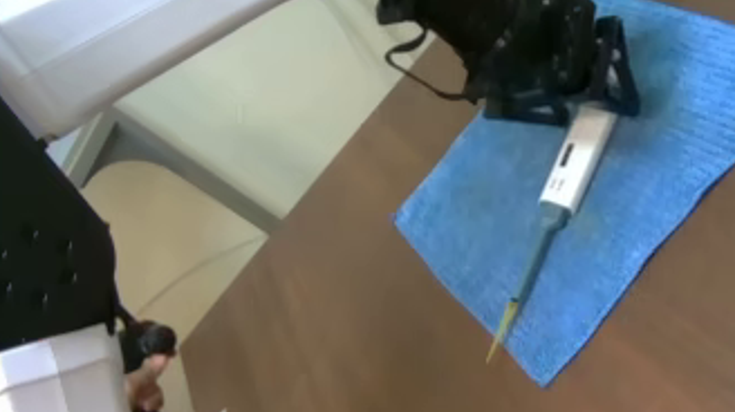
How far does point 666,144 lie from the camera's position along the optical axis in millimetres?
529

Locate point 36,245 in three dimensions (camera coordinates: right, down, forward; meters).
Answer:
(-0.142, 0.019, 0.350)

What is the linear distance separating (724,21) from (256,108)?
1214 mm

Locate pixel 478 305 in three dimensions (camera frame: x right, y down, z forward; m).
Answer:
(0.090, 0.081, 0.585)

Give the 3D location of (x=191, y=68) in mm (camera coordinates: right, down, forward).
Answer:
(-340, -271, 1590)

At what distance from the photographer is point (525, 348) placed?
0.523 m

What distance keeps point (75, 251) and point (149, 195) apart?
4.189 ft

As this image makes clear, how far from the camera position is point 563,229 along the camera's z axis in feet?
1.843

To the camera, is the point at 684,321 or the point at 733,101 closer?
the point at 684,321

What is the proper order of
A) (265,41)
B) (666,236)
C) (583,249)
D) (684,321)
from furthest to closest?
(265,41)
(583,249)
(666,236)
(684,321)

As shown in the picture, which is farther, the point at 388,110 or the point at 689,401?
the point at 388,110

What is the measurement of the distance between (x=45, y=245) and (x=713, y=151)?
1.350ft

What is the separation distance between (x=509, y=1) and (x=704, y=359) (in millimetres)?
263

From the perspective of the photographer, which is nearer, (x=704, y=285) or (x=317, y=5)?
(x=704, y=285)

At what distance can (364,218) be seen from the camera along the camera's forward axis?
797 mm

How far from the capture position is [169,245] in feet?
5.430

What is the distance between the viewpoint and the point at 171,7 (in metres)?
0.391

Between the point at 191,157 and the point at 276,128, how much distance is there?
0.197 meters

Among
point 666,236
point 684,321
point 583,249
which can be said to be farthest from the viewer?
point 583,249

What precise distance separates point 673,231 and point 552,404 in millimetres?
146

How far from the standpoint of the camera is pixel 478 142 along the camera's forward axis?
0.714 metres

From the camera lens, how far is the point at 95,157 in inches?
57.46

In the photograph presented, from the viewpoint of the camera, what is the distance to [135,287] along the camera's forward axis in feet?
5.418
